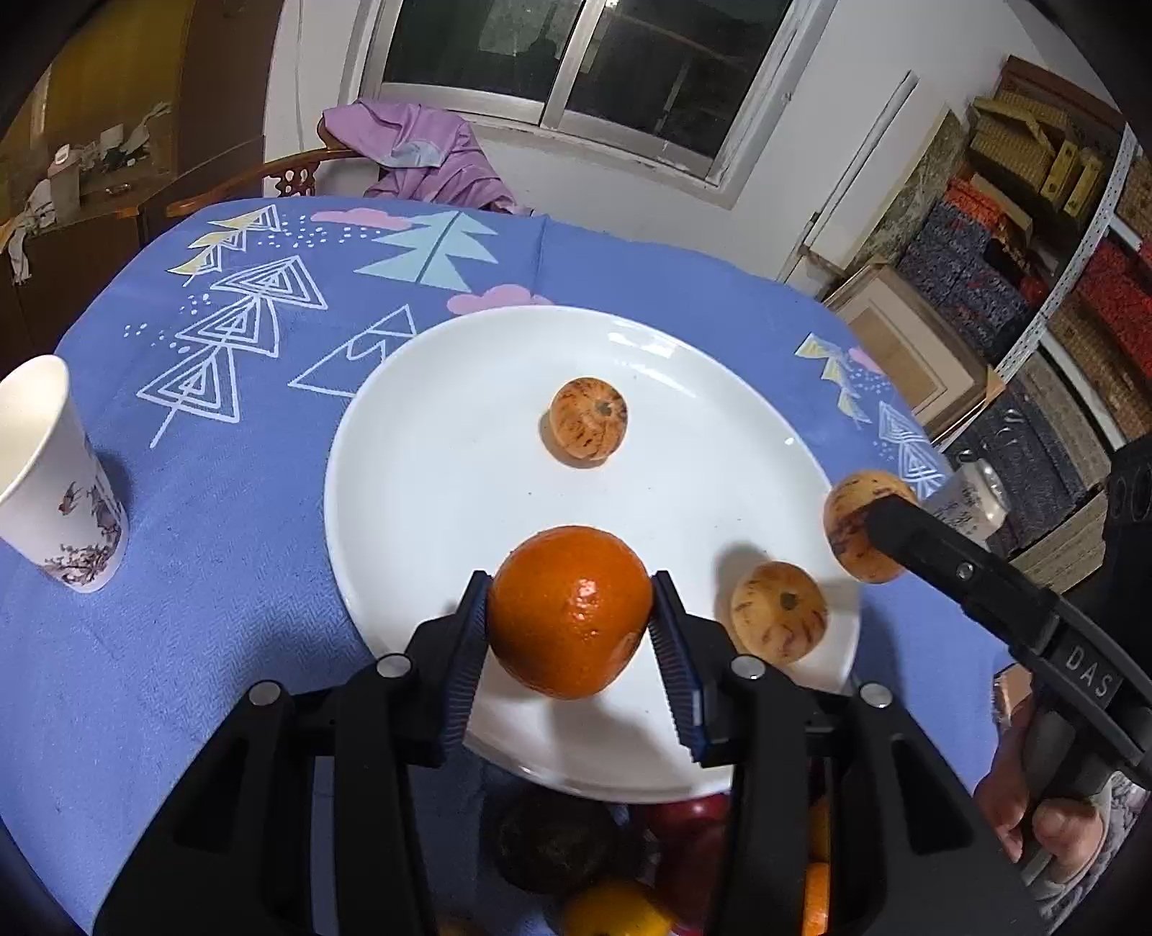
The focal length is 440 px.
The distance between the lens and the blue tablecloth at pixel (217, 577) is 13.4 centimetres.
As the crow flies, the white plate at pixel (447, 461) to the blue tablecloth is 11.7 centimetres.
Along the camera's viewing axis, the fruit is 12.8 centimetres out.
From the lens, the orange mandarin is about 9.5 centimetres away.
